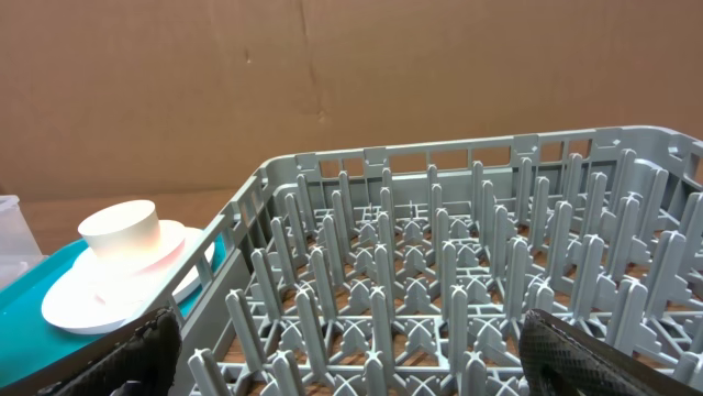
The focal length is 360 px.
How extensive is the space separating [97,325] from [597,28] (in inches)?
27.59

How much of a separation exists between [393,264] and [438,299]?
0.184 ft

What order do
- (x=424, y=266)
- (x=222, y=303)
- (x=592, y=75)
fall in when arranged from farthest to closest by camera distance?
(x=592, y=75) → (x=424, y=266) → (x=222, y=303)

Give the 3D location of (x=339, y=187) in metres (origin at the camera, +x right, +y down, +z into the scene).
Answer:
(-0.011, -0.012, 0.482)

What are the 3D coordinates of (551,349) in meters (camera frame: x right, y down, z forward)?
(0.046, 0.035, 0.080)

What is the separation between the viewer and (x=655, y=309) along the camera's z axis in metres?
0.284

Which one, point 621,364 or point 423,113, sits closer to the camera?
point 621,364

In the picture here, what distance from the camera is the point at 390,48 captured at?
53.1cm

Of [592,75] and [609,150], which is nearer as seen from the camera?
[609,150]

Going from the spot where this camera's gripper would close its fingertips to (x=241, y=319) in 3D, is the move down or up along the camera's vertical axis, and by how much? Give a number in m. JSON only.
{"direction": "down", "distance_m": 0.055}

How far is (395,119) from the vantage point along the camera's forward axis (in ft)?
1.893

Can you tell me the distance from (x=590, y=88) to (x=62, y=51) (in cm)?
86.4

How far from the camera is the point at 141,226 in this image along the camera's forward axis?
15.13 inches

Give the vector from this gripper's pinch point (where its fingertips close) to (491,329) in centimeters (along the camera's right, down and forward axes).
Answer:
(10.8, 6.5, 17.3)

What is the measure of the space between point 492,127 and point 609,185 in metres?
0.182

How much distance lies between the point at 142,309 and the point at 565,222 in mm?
350

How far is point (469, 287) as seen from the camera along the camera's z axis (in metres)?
0.327

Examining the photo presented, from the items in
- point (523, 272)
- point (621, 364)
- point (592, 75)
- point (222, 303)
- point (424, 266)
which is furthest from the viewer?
point (592, 75)

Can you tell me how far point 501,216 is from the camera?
1.045 ft

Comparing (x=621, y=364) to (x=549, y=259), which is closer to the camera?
(x=621, y=364)

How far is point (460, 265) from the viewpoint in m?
0.374

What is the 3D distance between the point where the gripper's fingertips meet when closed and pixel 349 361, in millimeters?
222

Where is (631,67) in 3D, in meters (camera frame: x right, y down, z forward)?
(0.396, -0.181, 0.494)

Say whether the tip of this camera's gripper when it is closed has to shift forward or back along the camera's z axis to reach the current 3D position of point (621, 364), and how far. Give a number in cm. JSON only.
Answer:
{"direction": "back", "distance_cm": 3.1}

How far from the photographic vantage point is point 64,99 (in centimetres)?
66.2

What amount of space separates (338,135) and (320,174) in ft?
0.451

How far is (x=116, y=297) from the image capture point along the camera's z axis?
0.380m
